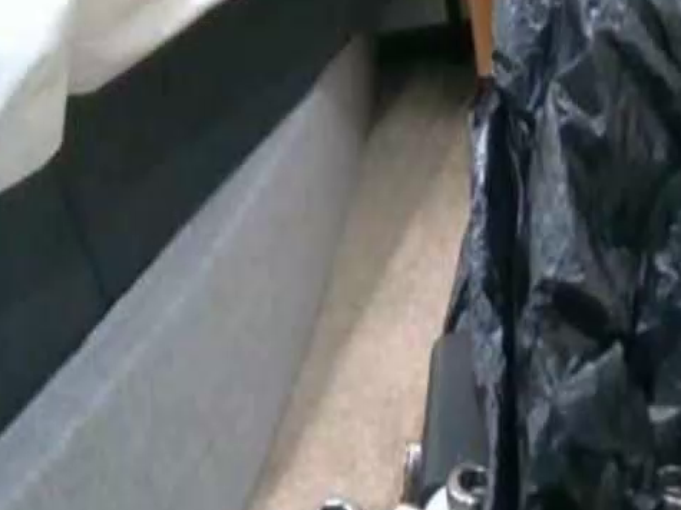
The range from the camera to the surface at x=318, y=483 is 65.3 centimeters.
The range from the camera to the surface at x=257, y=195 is 69.8 centimeters.
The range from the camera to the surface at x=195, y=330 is 59.8 centimeters.
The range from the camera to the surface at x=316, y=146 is 85.5 centimeters.
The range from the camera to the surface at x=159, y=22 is 54.2 centimeters.
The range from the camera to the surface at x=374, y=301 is 84.8 centimeters.
